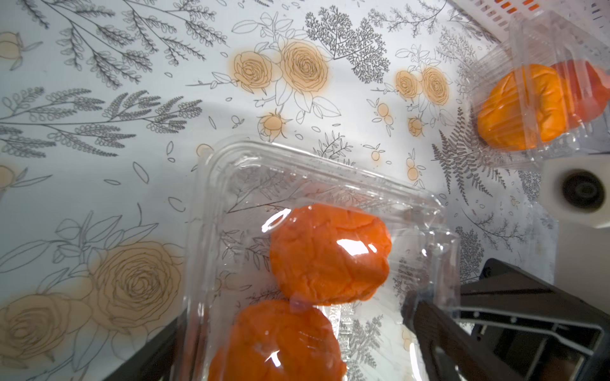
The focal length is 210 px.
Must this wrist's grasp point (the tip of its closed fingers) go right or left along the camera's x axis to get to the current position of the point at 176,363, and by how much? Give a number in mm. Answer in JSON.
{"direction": "left", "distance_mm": 51}

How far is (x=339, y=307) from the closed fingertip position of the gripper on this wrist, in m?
0.07

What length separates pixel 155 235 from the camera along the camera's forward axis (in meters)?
0.12

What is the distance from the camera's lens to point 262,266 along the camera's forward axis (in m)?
0.14

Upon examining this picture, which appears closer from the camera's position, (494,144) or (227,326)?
(227,326)

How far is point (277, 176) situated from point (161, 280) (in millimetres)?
88

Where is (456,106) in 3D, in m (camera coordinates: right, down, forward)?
(0.162, -0.085, 0.234)

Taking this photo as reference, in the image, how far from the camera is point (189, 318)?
0.09 metres

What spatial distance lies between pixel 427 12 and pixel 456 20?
0.05m

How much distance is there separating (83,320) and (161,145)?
91mm

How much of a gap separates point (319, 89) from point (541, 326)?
0.608 feet

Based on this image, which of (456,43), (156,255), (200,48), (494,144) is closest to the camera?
(156,255)

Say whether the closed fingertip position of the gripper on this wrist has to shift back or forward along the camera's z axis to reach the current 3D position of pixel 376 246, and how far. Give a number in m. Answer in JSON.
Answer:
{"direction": "forward", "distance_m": 0.025}

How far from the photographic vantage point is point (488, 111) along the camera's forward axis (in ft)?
0.74

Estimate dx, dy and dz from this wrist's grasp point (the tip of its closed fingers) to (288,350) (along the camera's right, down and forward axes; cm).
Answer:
(-0.9, 1.9, 0.3)

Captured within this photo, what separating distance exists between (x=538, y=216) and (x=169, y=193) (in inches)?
15.64

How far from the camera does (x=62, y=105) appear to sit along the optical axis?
0.11 meters

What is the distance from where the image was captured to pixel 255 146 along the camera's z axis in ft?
0.48

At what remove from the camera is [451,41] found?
0.24 meters

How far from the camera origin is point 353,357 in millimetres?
155

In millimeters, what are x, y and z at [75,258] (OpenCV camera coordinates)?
(-117, 33, 107)

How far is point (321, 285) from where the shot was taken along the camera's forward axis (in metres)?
0.11

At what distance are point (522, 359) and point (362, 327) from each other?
0.09 meters

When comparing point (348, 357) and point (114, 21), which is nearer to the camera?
point (114, 21)

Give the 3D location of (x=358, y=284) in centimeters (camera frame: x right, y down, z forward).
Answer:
(2.7, 4.8, 11.5)

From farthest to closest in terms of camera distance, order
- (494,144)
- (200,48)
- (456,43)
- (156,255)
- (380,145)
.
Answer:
1. (456,43)
2. (494,144)
3. (380,145)
4. (200,48)
5. (156,255)

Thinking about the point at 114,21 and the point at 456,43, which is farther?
the point at 456,43
